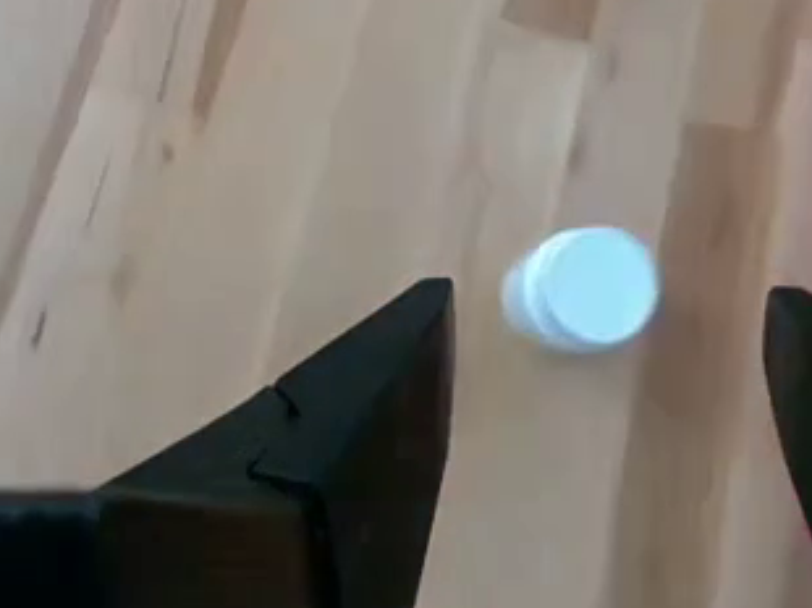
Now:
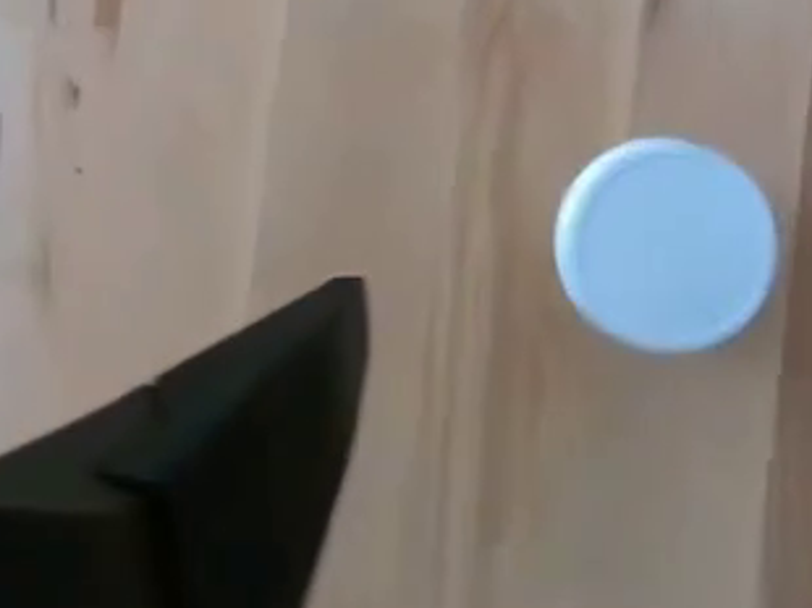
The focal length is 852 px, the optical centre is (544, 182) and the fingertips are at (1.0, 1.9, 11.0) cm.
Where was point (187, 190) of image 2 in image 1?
[243, 234]
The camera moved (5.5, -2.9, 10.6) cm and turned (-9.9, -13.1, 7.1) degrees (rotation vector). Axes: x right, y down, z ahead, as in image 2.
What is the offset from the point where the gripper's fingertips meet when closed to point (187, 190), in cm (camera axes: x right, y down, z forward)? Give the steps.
Same point in image 1: (243, 234)
Lens distortion: small
With the camera's turn undone = (243, 234) rotated by (9.9, 13.1, -7.1) degrees = (448, 111)
Parallax in x = 448 - 187 = 261 px
Pixels from centre = 448 - 544 = -96 px
Depth = (focal length * move right - pixels from centre * move ahead) / parallax = (852 * 5.5 - (-96) * 10.6) / 261 = (4686 - (-1017.6)) / 261 = 5703.6 / 261 = 21.9 cm
Right of the camera = (x - centre x) * depth / focal length = (187 - 544) * 21.9 / 852 = -9.2 cm
Down from the camera = (y - centre y) * depth / focal length = (190 - 182) * 21.9 / 852 = 0.2 cm
Offset = (right, down, depth) - fingertips = (-9.2, 0.2, 21.9) - (1.0, 1.9, 11.0) = (-10.2, -1.7, 10.9) cm
Would closing now pinch that exact spot? no
